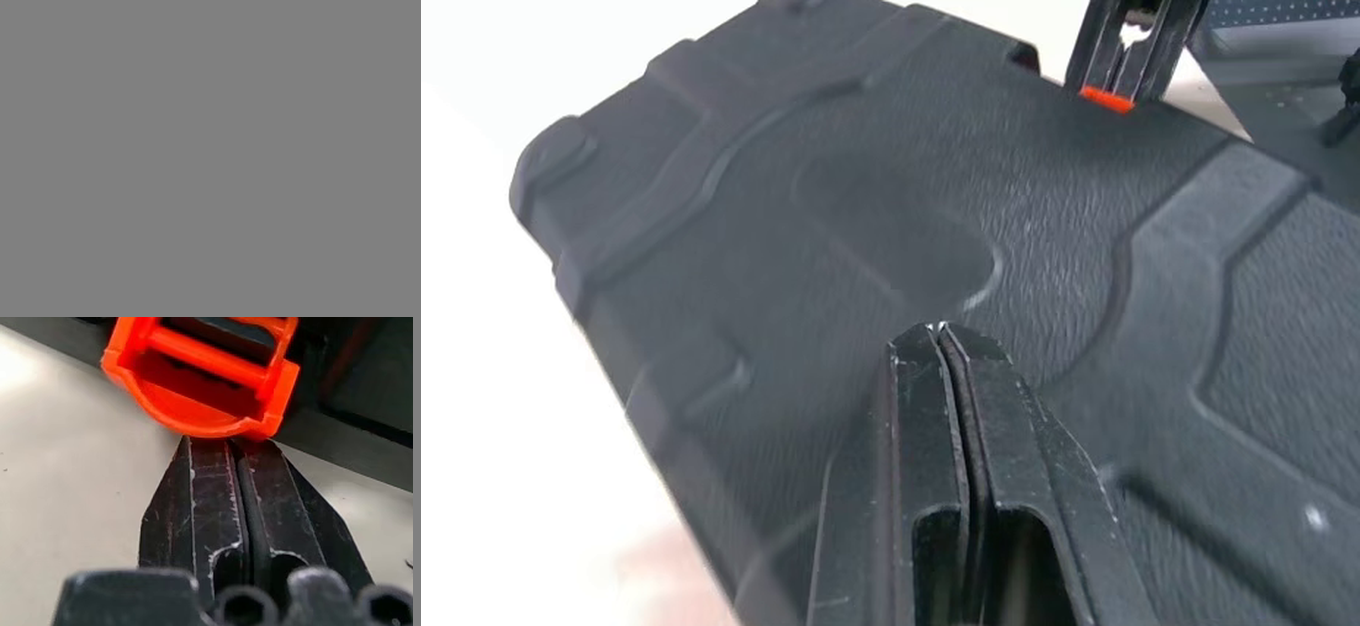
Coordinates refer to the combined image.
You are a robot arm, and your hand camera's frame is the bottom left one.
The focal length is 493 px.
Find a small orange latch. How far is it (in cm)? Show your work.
Location: (202, 371)
Endpoints: (115, 325), (290, 395)
Size in pixels = √((290 − 115)² + (395 − 325)²) = 188 px
Actual size ≈ 2.7 cm
Distance from the camera = focal length × actual size / size in pixels = 493 × 2.7 / 188 = 7.1 cm
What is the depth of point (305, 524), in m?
0.066
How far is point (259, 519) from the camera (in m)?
0.067
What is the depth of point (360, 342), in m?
0.065
